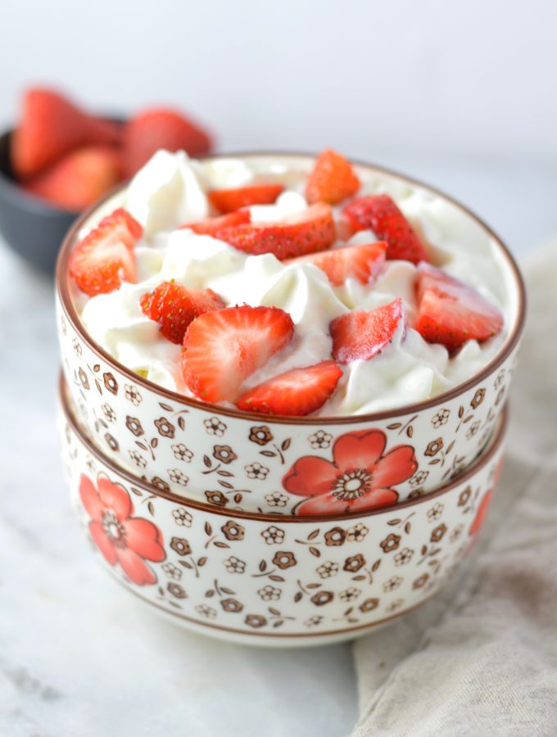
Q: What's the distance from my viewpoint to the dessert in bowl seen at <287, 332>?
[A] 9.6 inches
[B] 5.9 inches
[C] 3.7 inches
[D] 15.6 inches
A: D
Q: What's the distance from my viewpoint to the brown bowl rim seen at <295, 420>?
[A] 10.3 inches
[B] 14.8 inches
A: B
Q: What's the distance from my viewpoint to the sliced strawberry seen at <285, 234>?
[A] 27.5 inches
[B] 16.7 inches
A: B
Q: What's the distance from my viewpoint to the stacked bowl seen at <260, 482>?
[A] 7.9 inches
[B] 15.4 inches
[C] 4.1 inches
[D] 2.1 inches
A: B
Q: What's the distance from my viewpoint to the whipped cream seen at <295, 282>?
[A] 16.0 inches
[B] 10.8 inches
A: A
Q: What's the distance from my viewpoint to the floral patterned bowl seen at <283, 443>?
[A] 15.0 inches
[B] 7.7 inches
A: A
